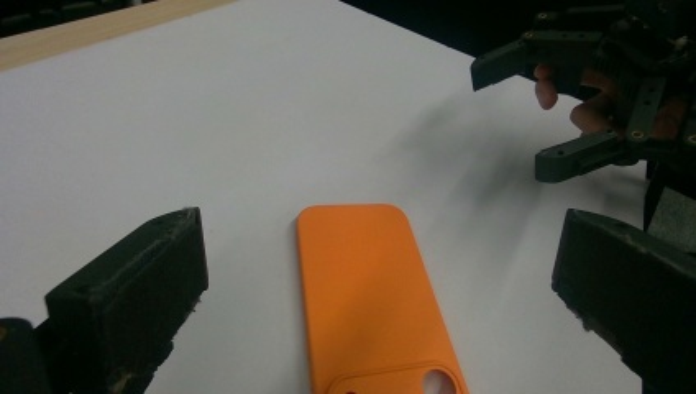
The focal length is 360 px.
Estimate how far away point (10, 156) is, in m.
0.23
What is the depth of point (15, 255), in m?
0.19
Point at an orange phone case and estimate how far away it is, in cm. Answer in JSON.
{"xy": [378, 340], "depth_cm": 18.3}
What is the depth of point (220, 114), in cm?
30.0
